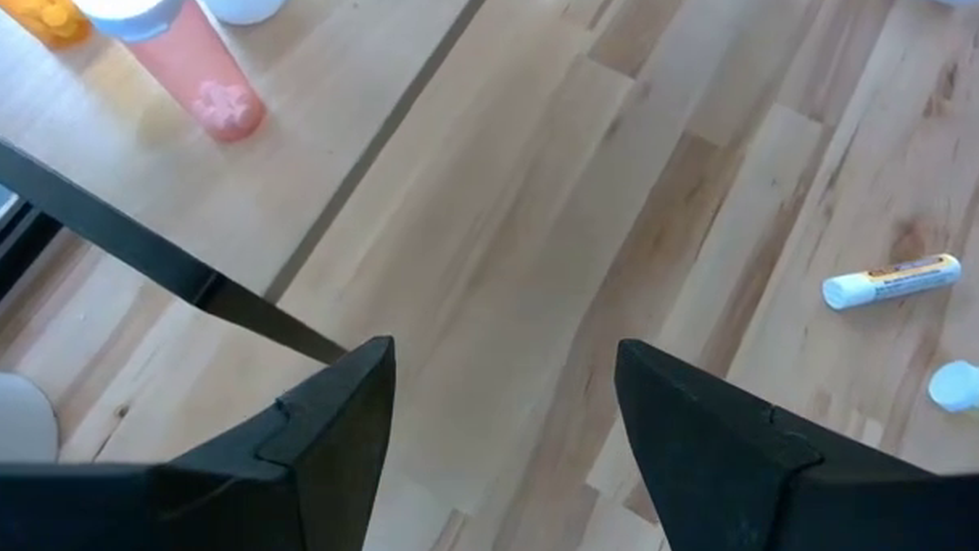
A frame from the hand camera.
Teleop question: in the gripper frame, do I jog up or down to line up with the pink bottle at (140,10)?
Up.
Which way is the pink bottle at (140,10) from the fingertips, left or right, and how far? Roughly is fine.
Left 91 mm.
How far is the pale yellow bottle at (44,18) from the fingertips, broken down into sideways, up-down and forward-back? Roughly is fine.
Left 166 mm, up 79 mm, forward 113 mm.
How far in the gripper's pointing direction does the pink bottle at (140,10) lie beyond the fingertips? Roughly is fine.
Roughly 45 mm.
